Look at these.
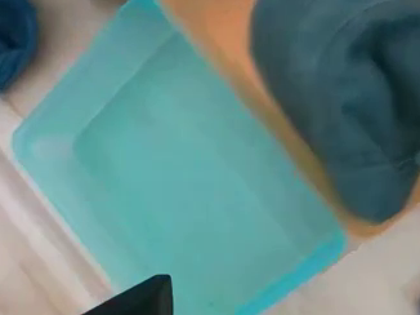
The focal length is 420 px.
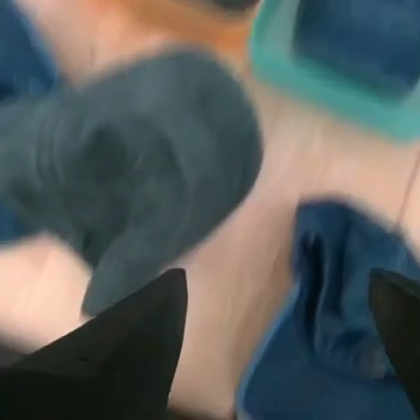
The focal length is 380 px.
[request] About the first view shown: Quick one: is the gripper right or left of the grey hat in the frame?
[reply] left
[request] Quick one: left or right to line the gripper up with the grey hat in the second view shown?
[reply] left
